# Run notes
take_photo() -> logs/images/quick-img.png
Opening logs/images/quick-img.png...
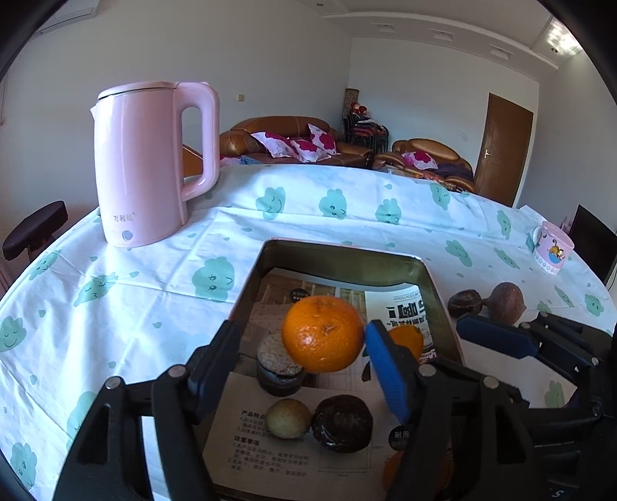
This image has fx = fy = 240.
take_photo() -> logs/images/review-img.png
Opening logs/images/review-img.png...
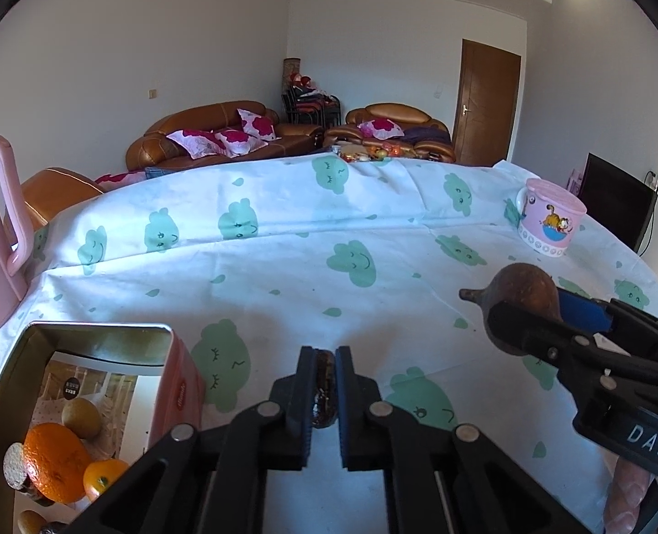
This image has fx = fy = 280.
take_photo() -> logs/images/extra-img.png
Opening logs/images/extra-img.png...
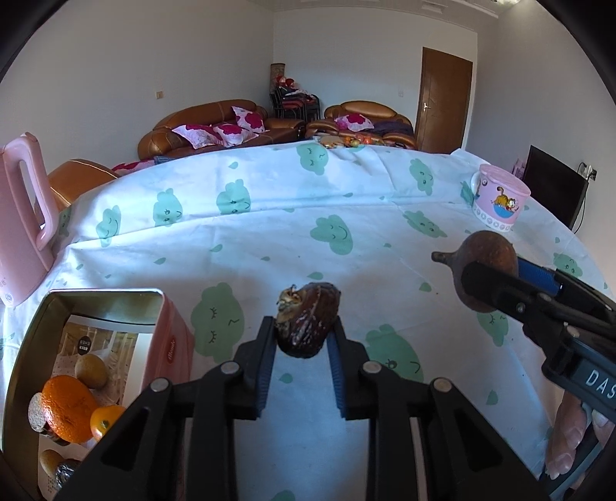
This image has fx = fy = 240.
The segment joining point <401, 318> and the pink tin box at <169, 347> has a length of 6.4 inches.
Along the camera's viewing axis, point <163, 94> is 67.2 inches out.
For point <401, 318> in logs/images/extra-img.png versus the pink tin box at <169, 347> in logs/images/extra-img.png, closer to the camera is the pink tin box at <169, 347> in logs/images/extra-img.png.
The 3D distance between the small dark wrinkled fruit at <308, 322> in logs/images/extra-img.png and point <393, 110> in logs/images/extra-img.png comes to 166.2 inches.
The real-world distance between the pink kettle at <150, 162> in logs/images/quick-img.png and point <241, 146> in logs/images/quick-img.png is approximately 81.9 inches.
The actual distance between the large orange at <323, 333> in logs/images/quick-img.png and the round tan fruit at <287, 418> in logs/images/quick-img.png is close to 2.0 inches.
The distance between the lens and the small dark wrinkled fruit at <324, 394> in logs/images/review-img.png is 4.3 inches.
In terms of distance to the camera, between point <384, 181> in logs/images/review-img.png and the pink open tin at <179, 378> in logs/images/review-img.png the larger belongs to point <384, 181> in logs/images/review-img.png.
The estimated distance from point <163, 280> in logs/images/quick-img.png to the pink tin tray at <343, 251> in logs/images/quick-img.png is 7.2 inches.
